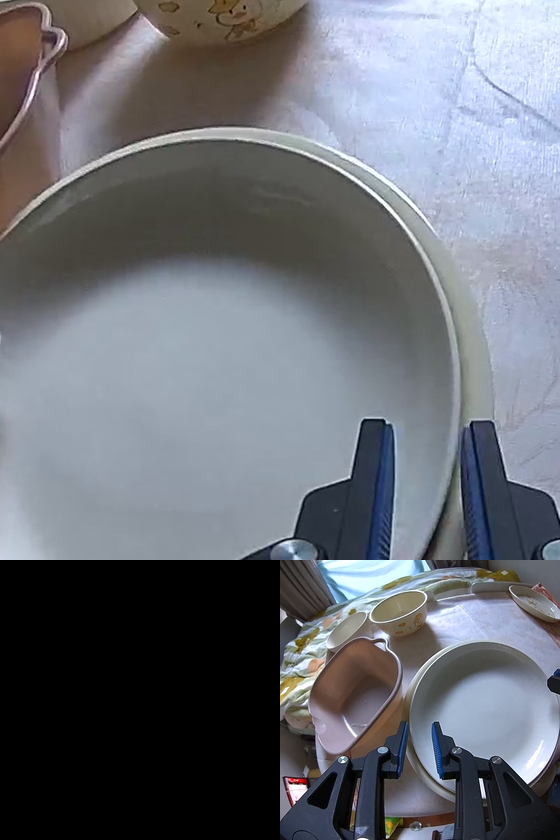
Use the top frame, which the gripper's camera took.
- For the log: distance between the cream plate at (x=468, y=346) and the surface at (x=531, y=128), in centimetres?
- About 13.7 cm, straight-line.
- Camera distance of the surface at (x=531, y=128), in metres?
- Roughly 0.226 m.
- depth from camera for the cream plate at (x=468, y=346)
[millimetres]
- The depth is 133 mm.
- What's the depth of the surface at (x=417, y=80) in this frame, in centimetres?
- I'd estimate 25.7 cm.
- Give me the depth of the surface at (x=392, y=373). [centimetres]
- Around 14.5 cm.
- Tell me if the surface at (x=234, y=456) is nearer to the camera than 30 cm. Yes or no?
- Yes
